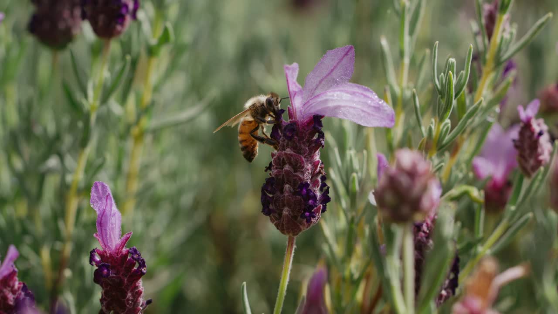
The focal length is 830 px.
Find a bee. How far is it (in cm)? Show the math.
Pixel: (255, 123)
Endpoints: (242, 155), (272, 92)
Span in pixels = sqrt((272 - 242)^2 + (155 - 92)^2) = 70 px
Actual span ≈ 1.5 cm
Depth = focal length * actual span / span in pixels = 830 * 1.5 / 70 = 17.8 cm
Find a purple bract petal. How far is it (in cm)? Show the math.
Pixel: (351, 106)
Endpoints: (305, 103), (394, 114)
Span in pixels = sqrt((394 - 305)^2 + (114 - 103)^2) = 90 px
Actual span ≈ 1.5 cm
Depth = focal length * actual span / span in pixels = 830 * 1.5 / 90 = 13.8 cm
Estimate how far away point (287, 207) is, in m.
0.149
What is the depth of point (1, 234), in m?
0.196
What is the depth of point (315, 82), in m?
0.151
